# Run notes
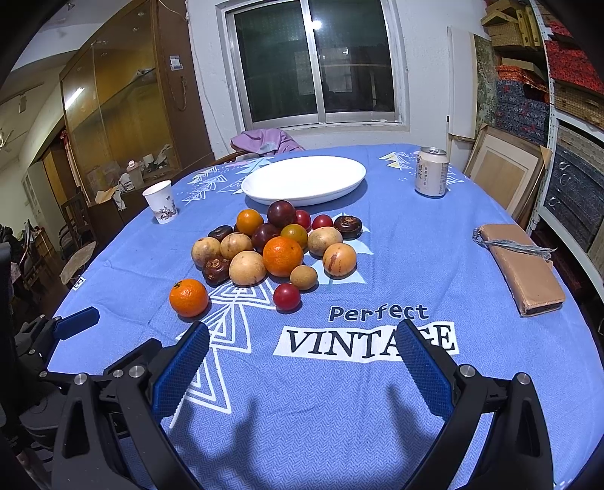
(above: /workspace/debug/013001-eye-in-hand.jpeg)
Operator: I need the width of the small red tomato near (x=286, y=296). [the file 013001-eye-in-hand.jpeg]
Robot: 2.8 cm
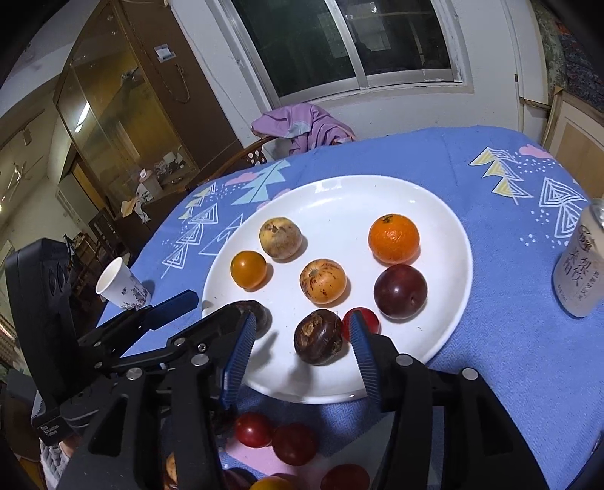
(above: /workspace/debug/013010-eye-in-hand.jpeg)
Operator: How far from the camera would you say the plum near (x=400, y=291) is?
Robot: 14.8 cm
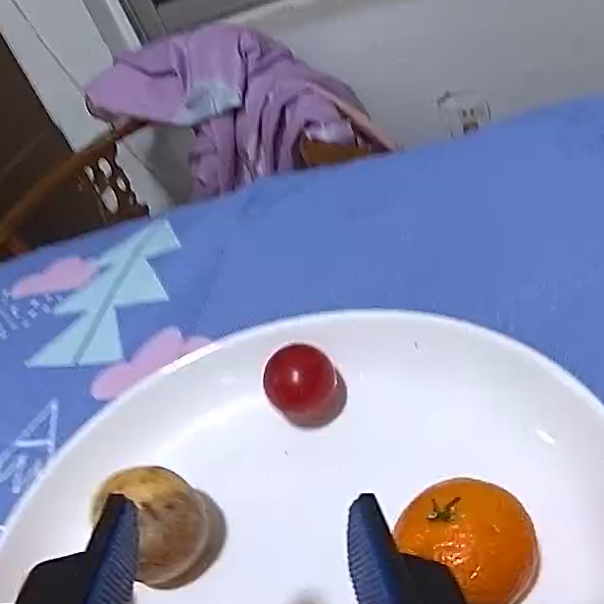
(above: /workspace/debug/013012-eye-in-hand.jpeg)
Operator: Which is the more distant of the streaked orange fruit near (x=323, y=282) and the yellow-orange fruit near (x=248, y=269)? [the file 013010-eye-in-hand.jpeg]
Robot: the yellow-orange fruit
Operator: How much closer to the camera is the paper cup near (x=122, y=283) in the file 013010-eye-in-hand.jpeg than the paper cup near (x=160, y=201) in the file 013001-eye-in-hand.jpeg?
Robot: 16.2 cm
